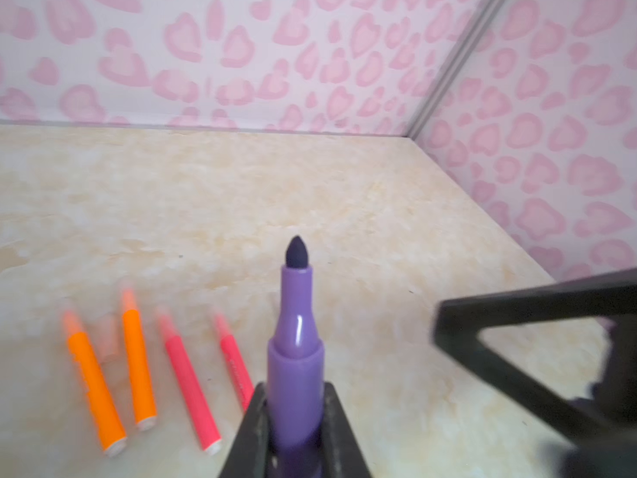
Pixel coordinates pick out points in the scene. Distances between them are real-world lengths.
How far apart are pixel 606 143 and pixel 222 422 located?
0.780 metres

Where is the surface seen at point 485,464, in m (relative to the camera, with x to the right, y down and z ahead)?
(0.175, 0.223, 0.330)

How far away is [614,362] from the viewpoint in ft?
0.364

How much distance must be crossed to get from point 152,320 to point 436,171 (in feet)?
2.332

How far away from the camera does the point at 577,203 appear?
64.3cm

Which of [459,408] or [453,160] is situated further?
[453,160]

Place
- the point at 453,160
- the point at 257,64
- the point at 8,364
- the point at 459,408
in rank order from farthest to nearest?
the point at 453,160
the point at 257,64
the point at 459,408
the point at 8,364

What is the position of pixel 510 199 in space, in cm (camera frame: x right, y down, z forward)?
(45.1, -8.8, 73.3)

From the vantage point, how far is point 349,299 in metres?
0.396

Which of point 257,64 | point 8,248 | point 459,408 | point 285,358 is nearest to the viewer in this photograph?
point 285,358

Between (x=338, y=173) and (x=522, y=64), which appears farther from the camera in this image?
(x=522, y=64)

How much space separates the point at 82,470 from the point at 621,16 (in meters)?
0.942

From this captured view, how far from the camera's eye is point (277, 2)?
1.523ft

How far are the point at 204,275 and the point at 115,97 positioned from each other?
0.330 m

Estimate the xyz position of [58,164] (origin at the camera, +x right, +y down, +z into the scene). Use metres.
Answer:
(-0.337, -0.090, 0.345)

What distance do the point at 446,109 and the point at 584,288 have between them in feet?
2.711

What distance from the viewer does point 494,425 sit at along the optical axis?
36.3 centimetres

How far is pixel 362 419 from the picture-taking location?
305mm

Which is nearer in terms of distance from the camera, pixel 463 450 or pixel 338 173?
pixel 463 450

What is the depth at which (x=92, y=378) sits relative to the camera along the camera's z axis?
0.725 feet

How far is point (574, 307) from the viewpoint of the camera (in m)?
0.104

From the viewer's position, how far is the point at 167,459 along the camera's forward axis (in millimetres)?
221

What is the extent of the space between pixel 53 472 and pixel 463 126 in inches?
36.37
